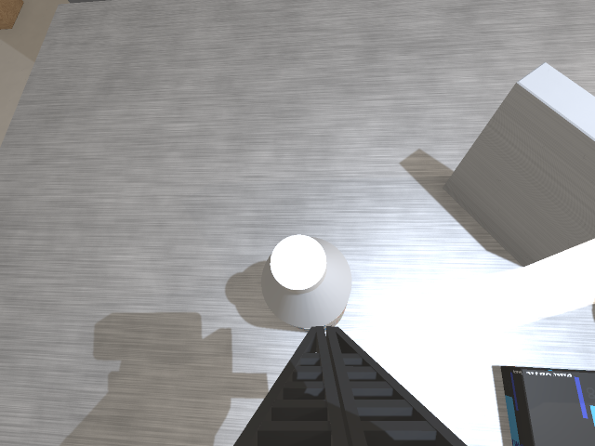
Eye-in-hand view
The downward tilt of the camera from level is 69°.
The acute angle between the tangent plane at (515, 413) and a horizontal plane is 90°.
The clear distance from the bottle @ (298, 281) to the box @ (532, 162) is 6.2 in.
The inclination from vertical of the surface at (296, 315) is 27°.
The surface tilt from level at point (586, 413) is 0°.
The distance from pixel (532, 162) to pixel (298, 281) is 8.0 in.
